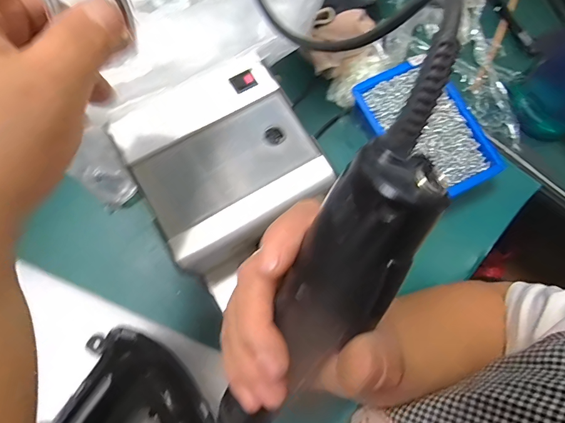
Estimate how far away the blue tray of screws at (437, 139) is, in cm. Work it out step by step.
Edge pixels: (388, 69), (469, 189)
True size ≈ 15.5 cm
Apparent size = sqrt((469 - 388)^2 + (189 - 69)^2) = 145 px
Focal length ≈ 380 px
Distance = focal length * true size / apparent size = 380 * 15.5 / 145 = 40.6 cm
